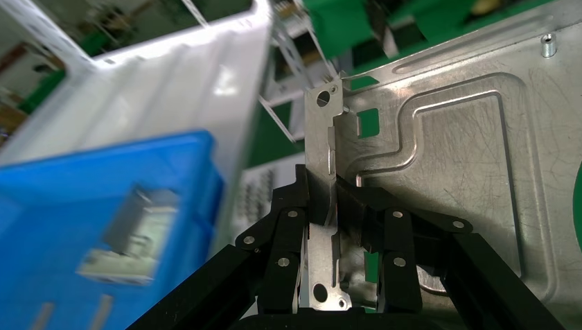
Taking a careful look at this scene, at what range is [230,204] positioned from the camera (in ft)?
1.07

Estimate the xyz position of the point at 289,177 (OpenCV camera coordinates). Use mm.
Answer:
(-3, 33, 828)

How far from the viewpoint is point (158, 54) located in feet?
2.21

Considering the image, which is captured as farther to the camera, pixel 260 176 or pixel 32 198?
pixel 260 176

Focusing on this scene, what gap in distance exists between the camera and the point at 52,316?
0.974 feet

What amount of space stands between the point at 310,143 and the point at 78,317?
0.29m

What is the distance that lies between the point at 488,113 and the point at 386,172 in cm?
5.5

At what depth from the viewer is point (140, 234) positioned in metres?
0.33

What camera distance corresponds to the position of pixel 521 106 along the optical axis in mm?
137

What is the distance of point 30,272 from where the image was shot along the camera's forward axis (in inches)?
13.59

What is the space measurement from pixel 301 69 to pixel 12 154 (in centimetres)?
65.8

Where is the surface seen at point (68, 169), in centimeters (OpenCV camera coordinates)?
(-26.4, 0.5, 35.6)

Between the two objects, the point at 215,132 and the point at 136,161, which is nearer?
the point at 136,161

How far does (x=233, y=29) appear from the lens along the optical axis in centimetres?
61.7

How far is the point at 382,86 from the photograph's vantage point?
0.553 feet

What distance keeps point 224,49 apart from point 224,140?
0.27 metres

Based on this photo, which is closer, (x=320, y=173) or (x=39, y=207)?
(x=320, y=173)

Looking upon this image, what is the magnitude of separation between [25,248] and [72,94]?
44.9cm

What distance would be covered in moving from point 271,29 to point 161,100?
0.26 m

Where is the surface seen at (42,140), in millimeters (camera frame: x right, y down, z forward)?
(-474, -47, 571)

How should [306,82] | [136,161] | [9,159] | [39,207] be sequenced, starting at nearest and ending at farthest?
[136,161] < [39,207] < [9,159] < [306,82]

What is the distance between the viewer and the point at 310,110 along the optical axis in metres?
0.17

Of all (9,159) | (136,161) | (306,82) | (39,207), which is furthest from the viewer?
(306,82)
